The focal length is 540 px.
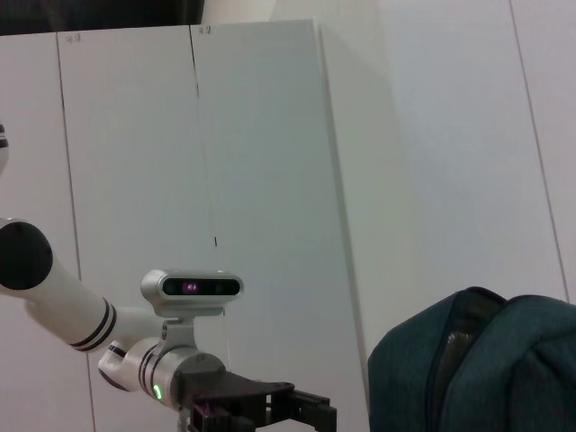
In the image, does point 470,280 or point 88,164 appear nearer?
point 470,280

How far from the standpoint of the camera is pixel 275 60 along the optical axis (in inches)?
65.39

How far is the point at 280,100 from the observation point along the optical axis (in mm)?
1646

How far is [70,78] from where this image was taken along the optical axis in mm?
1581

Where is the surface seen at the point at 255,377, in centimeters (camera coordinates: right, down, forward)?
(-10.9, 44.9, 153.8)

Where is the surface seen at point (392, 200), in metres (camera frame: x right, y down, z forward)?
(0.232, -0.041, 1.278)

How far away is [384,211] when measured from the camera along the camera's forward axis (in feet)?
4.363

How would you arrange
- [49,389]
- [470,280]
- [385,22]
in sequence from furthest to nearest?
[49,389], [385,22], [470,280]

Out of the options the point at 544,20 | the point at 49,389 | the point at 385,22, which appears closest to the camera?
the point at 544,20

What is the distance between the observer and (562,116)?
732mm

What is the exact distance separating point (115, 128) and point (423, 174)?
938 millimetres

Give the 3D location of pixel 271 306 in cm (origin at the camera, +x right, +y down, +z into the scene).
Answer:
(-6.5, 25.5, 156.8)

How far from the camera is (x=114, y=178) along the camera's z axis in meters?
1.569

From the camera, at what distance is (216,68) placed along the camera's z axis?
1.639m

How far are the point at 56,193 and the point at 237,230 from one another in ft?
1.692

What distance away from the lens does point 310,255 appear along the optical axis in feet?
5.230

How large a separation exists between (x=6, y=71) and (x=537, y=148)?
143.1 cm

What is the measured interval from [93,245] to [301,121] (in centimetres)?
69.8

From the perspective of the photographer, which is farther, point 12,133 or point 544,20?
point 12,133

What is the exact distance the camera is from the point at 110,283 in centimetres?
153.2

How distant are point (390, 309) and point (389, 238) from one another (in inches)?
7.22

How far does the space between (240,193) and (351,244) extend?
14.10 inches

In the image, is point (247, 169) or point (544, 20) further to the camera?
point (247, 169)
